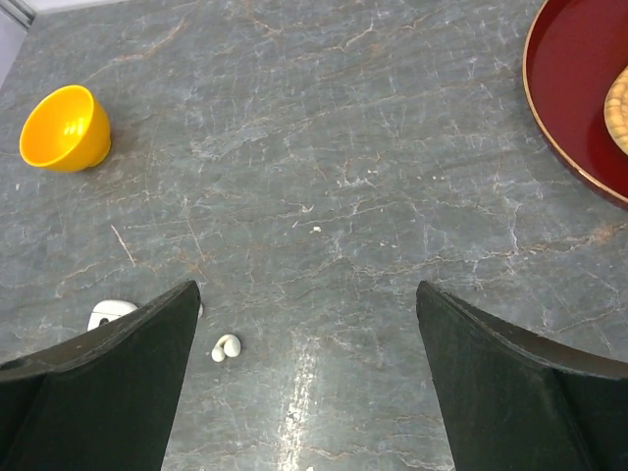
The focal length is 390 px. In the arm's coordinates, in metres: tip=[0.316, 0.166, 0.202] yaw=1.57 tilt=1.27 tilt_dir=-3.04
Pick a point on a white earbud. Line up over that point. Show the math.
White earbud: at (230, 347)
Going straight down, the gripper lands at: (381, 342)
Gap right in the picture ≈ -0.132 m
Gap up in the picture ≈ 0.000 m
Picture right, in the arm's axes = (cos(yaw), sin(yaw)) = (cos(1.57), sin(1.57)) = (0.001, 1.000)
Picture up, in the arm's axes = (-sin(yaw), cos(yaw)) = (-1.000, 0.001)
Move = gap right × picture right + gap up × picture up = -0.132 × (0.001, 1.000) + 0.000 × (-1.000, 0.001) = (0.000, -0.132) m
Goal = tip + move = (0.316, 0.166) + (0.000, -0.132) = (0.316, 0.034) m
Length of the move = √(0.000² + (-0.132)²) = 0.132 m
Lined up already (within 0.02 m)? 0.132 ≥ 0.02, so no
